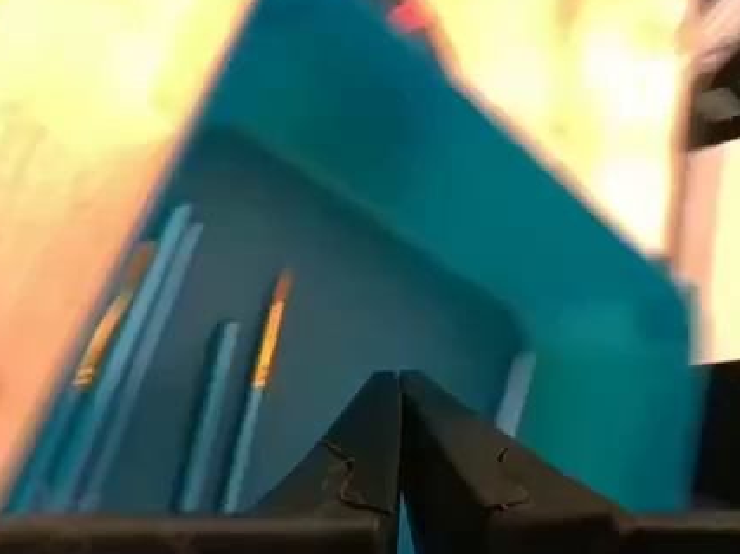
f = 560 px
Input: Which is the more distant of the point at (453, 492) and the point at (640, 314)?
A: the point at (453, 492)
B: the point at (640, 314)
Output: B: the point at (640, 314)
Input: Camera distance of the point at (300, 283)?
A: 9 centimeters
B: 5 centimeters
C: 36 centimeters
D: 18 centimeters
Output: D: 18 centimeters
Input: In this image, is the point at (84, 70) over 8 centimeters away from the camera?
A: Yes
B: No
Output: A: Yes
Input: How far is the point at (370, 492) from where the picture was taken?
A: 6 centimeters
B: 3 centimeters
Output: A: 6 centimeters
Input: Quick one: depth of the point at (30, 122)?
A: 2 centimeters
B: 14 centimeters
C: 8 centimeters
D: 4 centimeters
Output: B: 14 centimeters
